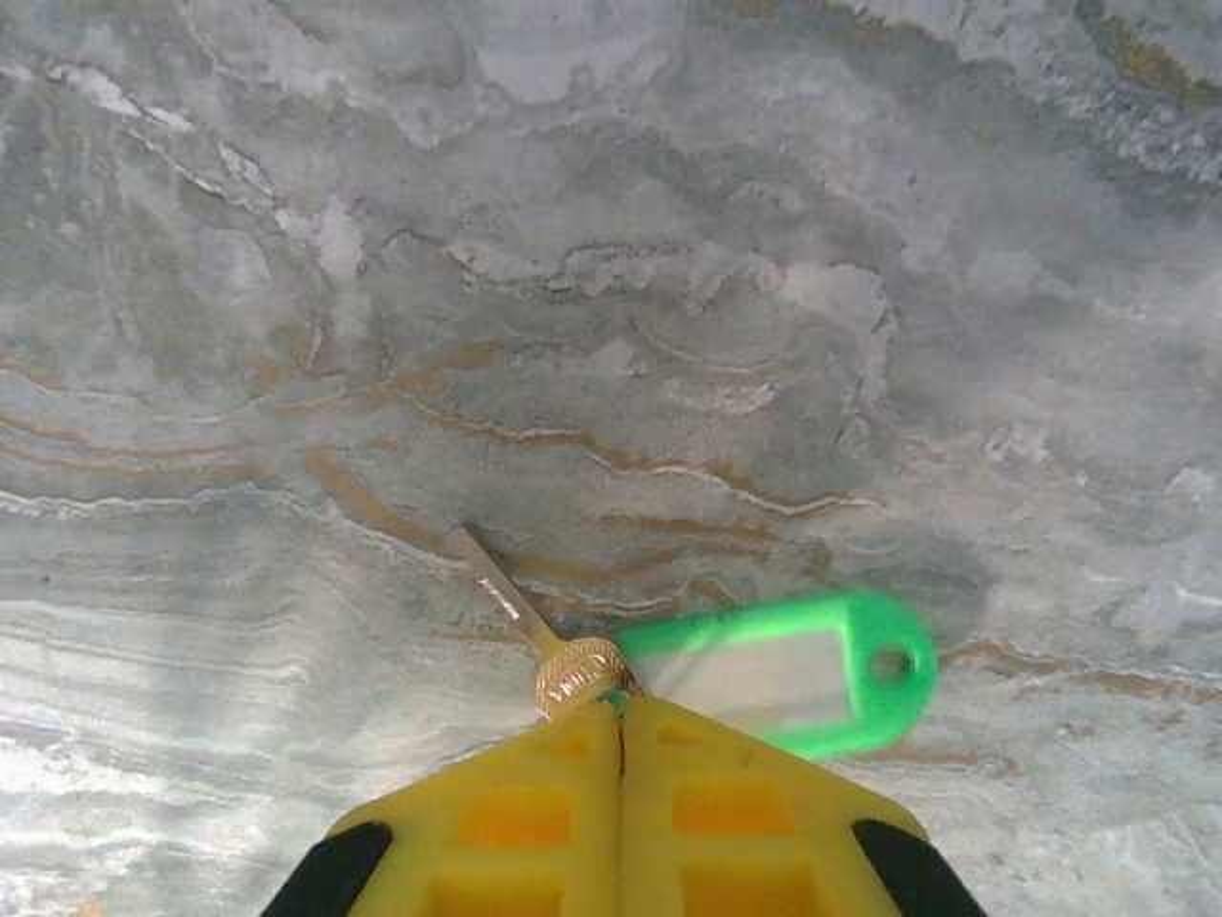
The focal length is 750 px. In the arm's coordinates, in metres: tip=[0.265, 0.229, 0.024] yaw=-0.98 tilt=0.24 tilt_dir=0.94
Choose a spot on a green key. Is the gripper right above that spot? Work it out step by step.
Green key: pixel (802, 669)
Going straight down, the gripper lands at: (626, 707)
Offset right in the picture ≈ 0.024 m
Offset up in the picture ≈ 0.005 m
Picture right, in the arm's axes = (cos(yaw), sin(yaw)) = (cos(-0.98), sin(-0.98)) = (0.557, -0.830)
Picture up, in the arm's axes = (-sin(yaw), cos(yaw)) = (0.830, 0.557)
Move = offset right · picture right + offset up · picture up = 0.024 · (0.557, -0.830) + 0.005 · (0.830, 0.557) = (0.018, -0.017) m
Target = tip + move = (0.265, 0.229) + (0.018, -0.017) = (0.283, 0.212) m
Distance to move = √(0.018² + (-0.017)²) = 0.025 m
Lined up (within 0.02 m)? 0.025 ≥ 0.02, so no
